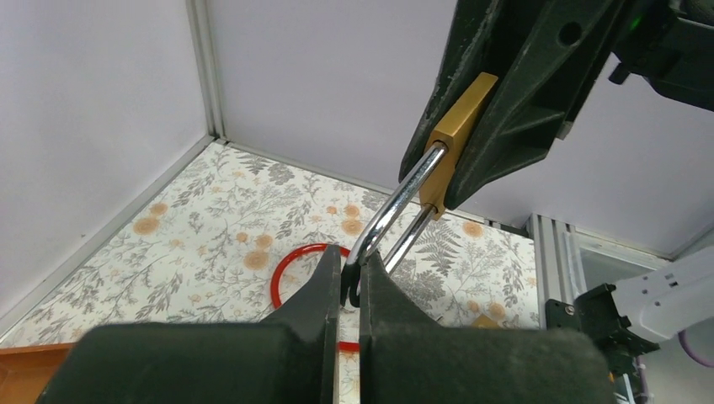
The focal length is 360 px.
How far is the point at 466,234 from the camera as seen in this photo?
70.1 centimetres

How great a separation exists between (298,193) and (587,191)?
564 mm

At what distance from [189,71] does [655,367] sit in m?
0.95

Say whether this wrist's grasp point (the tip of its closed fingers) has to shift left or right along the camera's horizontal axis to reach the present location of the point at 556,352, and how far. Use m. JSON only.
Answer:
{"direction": "right", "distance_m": 0.020}

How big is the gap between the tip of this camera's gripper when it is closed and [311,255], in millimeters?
479

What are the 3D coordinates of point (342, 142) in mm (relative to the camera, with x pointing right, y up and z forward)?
(-35, 136, 779)

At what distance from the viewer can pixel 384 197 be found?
2.440ft

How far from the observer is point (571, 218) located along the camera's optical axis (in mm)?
748

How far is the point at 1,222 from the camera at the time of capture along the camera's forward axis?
1.473 ft

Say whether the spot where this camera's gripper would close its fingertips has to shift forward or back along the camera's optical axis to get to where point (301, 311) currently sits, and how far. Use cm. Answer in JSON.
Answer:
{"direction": "back", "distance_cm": 6.8}

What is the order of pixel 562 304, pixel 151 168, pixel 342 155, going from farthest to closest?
pixel 342 155 > pixel 151 168 > pixel 562 304

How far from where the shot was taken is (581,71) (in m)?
0.16

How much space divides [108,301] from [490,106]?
0.58 metres

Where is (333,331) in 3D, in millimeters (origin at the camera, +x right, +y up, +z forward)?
(-5, -23, 67)

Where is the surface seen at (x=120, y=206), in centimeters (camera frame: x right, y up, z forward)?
(-41.8, -0.1, 63.1)

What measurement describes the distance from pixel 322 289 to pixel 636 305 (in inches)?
18.63

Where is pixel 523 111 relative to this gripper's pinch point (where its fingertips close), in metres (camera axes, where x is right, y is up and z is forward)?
(0.077, 0.062, 0.015)

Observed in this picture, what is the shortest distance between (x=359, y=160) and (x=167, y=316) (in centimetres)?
47.1

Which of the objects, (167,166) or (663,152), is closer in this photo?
(663,152)

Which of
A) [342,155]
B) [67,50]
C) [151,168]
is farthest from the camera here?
[342,155]

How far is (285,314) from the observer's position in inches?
3.13

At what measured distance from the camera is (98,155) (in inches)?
21.92

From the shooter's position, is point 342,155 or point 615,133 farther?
point 342,155

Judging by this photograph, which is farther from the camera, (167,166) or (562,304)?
(167,166)

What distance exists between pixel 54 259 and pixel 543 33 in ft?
2.19

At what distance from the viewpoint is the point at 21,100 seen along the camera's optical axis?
1.410 feet

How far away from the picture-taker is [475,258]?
662mm
